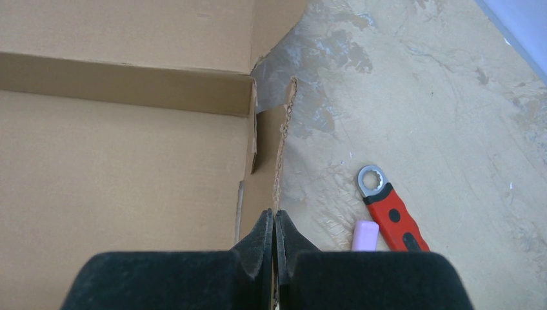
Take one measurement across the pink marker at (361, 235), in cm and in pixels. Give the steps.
Actual size ≈ 2.3 cm
Edges: (353, 234), (377, 238)
Size in pixels = sqrt((377 - 353)^2 + (238 - 234)^2) = 24 px
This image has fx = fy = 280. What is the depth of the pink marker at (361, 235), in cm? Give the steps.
Distance = focal length * actual size / size in pixels = 280 * 2.3 / 24 = 26.8 cm
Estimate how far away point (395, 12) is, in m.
0.328
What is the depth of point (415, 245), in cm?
27.8
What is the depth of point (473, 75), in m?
0.340
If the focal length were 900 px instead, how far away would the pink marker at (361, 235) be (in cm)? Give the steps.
Distance = focal length * actual size / size in pixels = 900 * 2.3 / 24 = 86.2 cm
